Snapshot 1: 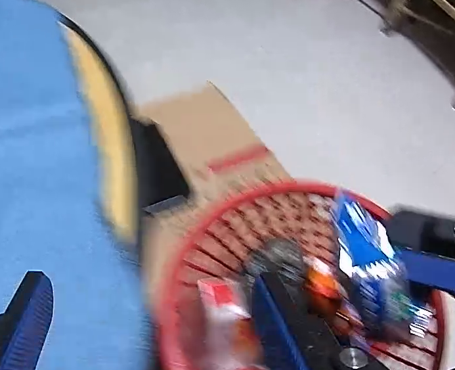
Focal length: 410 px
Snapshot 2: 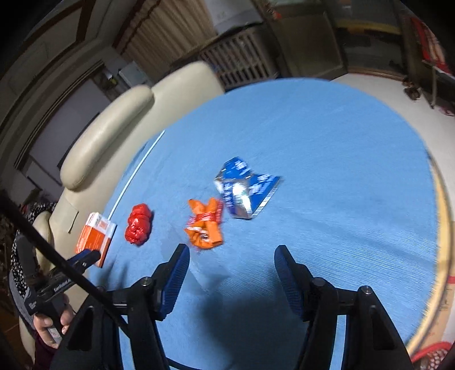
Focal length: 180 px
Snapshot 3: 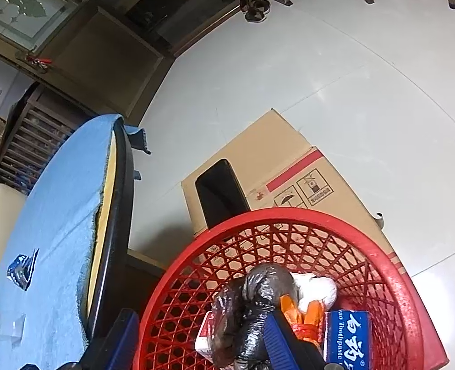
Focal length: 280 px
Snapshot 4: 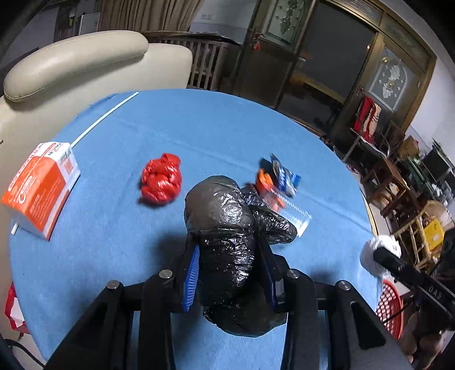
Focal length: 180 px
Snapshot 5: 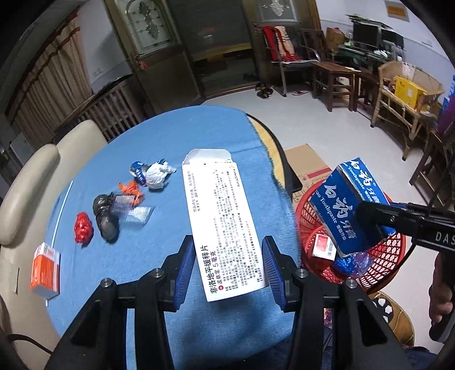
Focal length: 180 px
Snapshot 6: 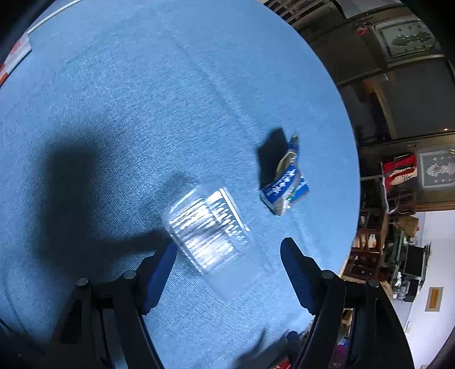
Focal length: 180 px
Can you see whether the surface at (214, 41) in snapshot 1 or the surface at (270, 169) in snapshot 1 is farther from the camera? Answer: surface at (214, 41) in snapshot 1
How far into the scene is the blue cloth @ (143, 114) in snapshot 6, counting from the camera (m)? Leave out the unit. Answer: 0.12
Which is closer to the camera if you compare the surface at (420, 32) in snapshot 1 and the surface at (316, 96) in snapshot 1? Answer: surface at (316, 96) in snapshot 1
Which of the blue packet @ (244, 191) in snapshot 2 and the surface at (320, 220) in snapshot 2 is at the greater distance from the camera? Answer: blue packet @ (244, 191) in snapshot 2
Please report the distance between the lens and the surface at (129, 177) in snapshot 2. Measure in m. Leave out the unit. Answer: 0.55
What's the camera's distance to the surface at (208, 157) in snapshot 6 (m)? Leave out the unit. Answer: 0.14
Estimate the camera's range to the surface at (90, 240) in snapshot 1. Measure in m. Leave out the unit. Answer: 0.27
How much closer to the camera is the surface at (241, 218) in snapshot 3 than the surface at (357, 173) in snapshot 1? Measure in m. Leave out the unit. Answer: 0.96
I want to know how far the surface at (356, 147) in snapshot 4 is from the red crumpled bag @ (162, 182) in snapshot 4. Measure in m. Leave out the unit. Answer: 2.81
